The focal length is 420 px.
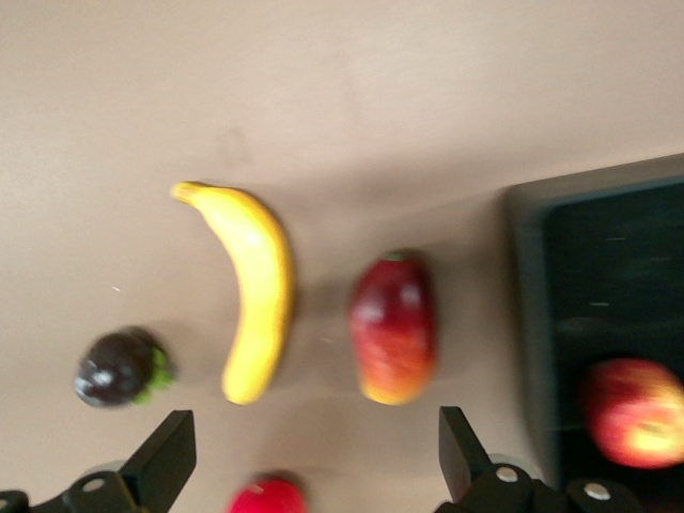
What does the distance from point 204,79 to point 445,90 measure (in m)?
0.17

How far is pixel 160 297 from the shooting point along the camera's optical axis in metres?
0.36

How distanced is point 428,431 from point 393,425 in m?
0.03

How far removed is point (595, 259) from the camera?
1.012ft

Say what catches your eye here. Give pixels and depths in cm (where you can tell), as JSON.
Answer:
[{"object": "box", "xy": [529, 279]}, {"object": "plain red fruit", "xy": [268, 497], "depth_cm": 37.0}, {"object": "yellow banana", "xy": [255, 289], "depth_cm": 30.7}, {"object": "red-yellow mango-like fruit", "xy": [392, 328], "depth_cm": 28.3}, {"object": "dark purple fruit", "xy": [117, 369], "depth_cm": 32.6}]

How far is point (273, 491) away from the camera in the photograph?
1.235 feet

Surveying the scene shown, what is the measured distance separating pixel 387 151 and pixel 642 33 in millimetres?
176

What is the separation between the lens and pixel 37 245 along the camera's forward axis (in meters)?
0.35

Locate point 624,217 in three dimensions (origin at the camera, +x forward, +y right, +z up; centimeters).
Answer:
(29.7, 20.2, 3.2)

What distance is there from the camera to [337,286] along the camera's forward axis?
337 mm

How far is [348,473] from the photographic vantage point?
1.304 ft

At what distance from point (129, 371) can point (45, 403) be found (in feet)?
0.51

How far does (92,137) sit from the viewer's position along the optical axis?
1.037 ft

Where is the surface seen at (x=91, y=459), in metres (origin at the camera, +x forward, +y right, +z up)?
(0.424, -0.263, -0.205)

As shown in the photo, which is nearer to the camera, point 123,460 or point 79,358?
point 79,358

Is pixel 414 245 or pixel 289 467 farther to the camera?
pixel 289 467

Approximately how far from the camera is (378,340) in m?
0.29

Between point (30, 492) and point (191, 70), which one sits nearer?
point (191, 70)
